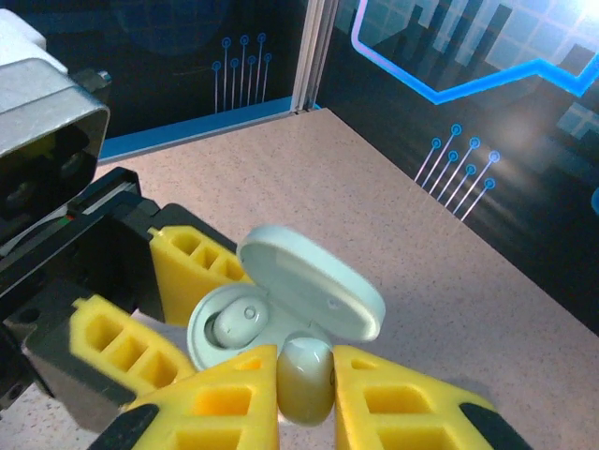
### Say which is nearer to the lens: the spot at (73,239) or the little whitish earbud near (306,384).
the little whitish earbud near (306,384)

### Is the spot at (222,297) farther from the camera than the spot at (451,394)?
yes

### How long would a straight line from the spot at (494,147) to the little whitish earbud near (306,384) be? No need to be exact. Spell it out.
five hundred sixty-seven millimetres

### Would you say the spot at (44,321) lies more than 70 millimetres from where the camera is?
yes

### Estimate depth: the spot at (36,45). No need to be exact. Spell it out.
one hundred seventeen millimetres

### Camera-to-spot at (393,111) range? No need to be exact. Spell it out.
six hundred sixty-six millimetres

